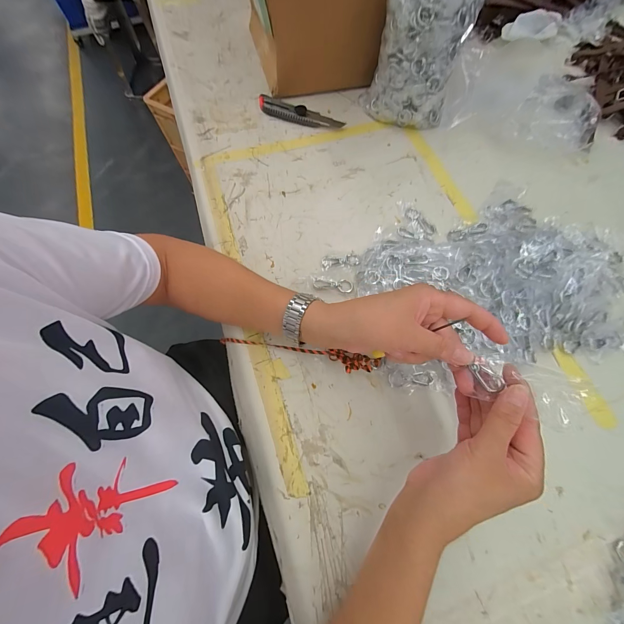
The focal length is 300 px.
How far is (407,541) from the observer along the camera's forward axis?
0.238 m

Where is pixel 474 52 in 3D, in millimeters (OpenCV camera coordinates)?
(285, -456, 525)

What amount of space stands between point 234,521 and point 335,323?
0.733ft

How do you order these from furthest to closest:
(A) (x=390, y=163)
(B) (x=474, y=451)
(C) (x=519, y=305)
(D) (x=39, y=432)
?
(A) (x=390, y=163), (C) (x=519, y=305), (B) (x=474, y=451), (D) (x=39, y=432)

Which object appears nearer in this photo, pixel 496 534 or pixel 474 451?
pixel 474 451

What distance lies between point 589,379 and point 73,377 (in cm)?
54.7

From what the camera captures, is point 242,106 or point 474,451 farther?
point 242,106

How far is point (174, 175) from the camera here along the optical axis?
63.07 inches

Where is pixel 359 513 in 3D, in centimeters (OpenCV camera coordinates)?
(5.2, 22.1, 32.6)

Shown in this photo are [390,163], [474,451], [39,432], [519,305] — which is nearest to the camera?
[39,432]

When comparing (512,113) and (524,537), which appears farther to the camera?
(512,113)

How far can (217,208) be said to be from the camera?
1.557 ft

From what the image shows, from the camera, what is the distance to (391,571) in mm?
240

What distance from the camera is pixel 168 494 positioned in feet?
0.813

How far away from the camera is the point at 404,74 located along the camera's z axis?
0.476 m

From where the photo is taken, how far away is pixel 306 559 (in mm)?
308

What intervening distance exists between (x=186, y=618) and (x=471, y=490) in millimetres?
229

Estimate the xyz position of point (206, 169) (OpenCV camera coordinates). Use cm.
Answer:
(-18.3, -24.7, 51.5)

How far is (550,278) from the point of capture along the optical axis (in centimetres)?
39.8

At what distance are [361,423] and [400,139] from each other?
0.508 meters

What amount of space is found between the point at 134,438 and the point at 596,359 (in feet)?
1.766

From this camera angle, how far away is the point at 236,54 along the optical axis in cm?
61.8

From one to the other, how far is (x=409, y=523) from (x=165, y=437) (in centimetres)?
21.5
